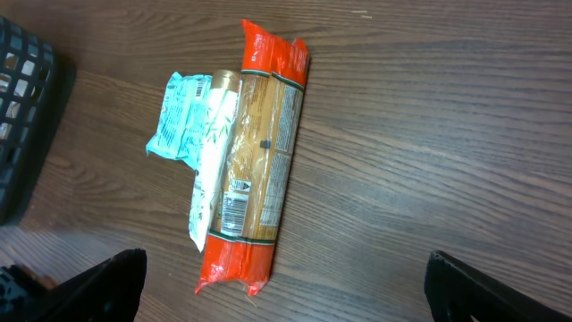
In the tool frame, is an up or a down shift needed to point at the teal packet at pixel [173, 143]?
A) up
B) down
B)
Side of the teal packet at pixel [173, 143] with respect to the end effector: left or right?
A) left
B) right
A)
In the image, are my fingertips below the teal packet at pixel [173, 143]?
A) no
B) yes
B)
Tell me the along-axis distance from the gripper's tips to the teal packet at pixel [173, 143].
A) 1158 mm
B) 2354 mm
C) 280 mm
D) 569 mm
C)
